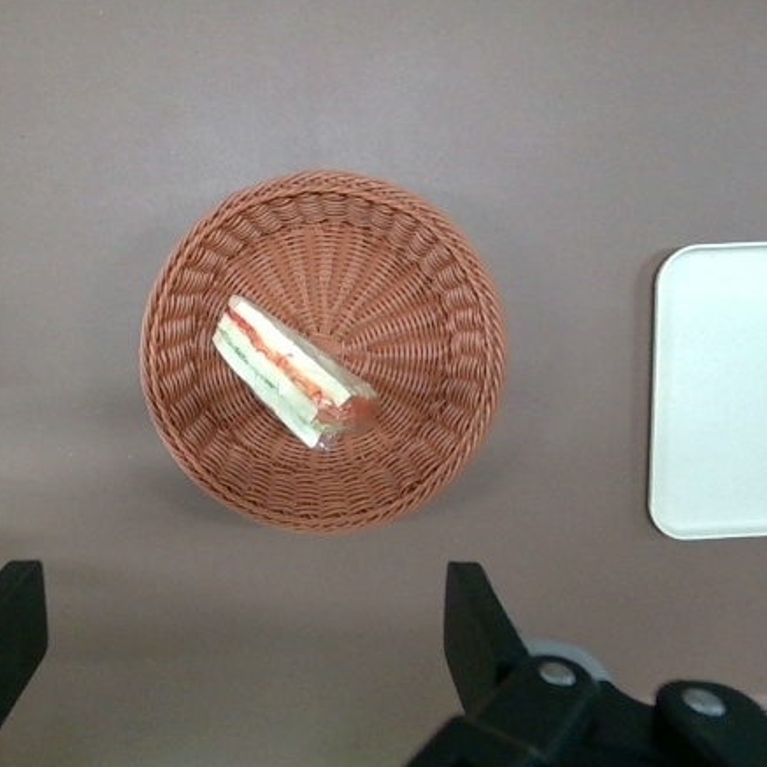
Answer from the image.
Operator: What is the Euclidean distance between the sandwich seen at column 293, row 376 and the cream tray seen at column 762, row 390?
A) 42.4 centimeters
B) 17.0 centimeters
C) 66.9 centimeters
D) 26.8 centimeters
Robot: A
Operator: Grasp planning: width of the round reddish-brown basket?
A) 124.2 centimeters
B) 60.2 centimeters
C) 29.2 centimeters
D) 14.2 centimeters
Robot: C
